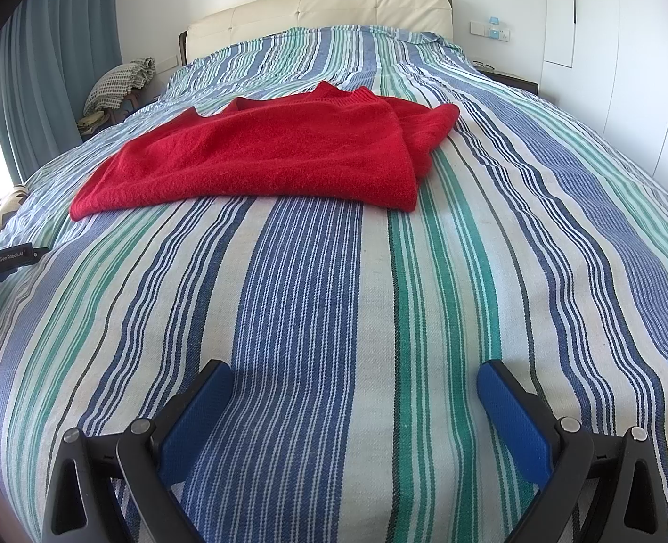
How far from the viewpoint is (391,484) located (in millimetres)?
71

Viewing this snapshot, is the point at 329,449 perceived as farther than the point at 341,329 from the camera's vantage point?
No

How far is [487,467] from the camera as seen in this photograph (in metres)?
0.069

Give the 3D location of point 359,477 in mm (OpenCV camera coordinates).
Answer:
(7, 64, 74)

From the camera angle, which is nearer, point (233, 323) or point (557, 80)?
point (233, 323)

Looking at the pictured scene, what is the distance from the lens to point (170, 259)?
15.0 cm

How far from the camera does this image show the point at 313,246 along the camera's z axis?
14.7 cm

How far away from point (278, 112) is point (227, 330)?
199 millimetres

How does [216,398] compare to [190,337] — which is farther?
[190,337]

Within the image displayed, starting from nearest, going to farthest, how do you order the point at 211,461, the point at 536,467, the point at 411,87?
the point at 536,467, the point at 211,461, the point at 411,87

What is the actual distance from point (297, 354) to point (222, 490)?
0.196ft

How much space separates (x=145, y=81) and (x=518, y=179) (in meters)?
2.569

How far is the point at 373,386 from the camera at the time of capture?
95 millimetres

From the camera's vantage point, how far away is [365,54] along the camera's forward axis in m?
0.981

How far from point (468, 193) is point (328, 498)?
180mm

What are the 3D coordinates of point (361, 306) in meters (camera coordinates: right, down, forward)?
(0.011, 0.014, 0.119)

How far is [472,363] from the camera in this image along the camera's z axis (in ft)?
0.317

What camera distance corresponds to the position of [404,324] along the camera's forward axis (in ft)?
0.363

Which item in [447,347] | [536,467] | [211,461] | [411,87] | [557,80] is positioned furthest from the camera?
[557,80]

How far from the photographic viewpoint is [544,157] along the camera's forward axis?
194mm

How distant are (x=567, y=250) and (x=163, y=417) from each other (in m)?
0.195

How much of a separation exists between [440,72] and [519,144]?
646 mm

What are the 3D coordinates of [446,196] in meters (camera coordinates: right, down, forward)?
(0.071, -0.048, 0.171)
